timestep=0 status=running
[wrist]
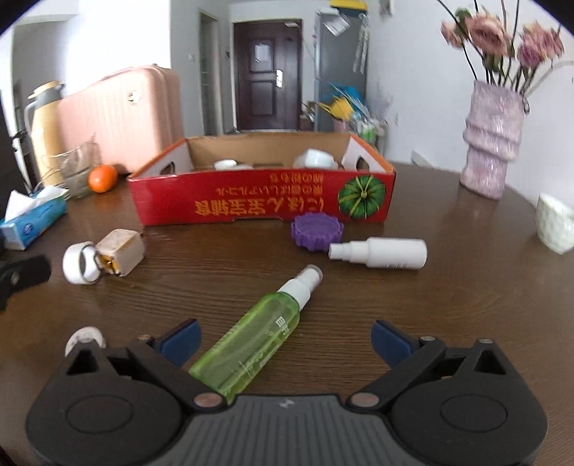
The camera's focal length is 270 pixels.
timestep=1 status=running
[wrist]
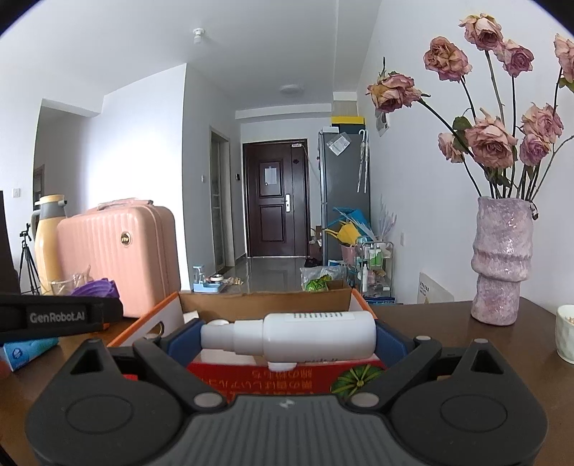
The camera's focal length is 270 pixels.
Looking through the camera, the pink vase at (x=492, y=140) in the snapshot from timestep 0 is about 36.5 cm away.
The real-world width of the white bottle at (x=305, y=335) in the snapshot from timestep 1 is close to 2.4 cm.
